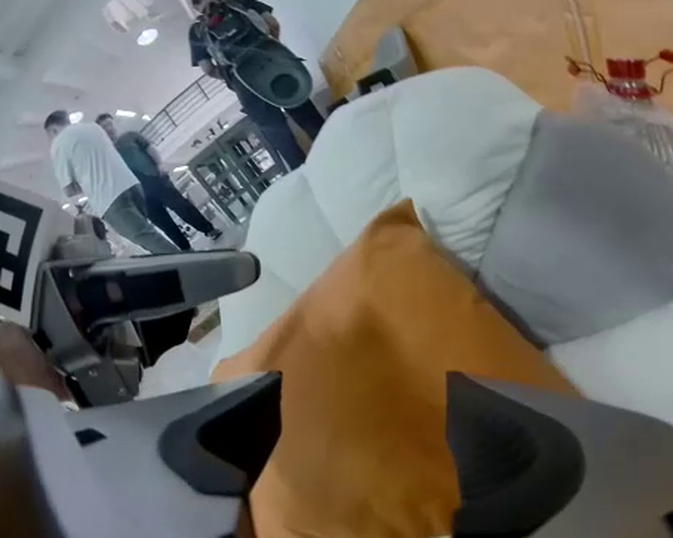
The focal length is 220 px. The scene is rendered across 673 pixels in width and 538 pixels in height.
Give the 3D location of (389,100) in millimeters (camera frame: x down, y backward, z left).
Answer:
(-297, -328, -88)

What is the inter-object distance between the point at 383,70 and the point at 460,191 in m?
0.56

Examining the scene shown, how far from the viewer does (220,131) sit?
6.483ft

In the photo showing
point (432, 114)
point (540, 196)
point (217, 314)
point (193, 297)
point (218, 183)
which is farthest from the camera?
point (218, 183)

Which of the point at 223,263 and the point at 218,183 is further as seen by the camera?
the point at 218,183

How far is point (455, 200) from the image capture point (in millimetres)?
293

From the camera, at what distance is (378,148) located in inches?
14.36

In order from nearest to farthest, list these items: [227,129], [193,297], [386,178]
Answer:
[193,297] < [386,178] < [227,129]

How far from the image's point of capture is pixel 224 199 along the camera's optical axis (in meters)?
2.17

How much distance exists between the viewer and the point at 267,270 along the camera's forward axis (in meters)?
0.53

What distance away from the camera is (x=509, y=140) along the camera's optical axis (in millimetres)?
216

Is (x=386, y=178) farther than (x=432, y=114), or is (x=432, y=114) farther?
(x=386, y=178)

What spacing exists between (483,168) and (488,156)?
0.02 m

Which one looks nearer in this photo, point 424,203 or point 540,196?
point 540,196

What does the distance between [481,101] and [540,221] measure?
0.589ft

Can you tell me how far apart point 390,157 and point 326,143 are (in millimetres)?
140

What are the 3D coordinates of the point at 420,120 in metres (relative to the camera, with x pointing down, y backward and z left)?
(-0.234, -0.297, -0.129)

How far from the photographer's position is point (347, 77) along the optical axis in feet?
3.72

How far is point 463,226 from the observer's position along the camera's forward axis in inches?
11.83

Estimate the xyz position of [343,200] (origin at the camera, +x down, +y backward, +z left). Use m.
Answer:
(-0.136, -0.434, -0.012)

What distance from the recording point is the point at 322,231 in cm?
49.2

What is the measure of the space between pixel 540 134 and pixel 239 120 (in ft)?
7.81

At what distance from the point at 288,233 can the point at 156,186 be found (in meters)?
1.96
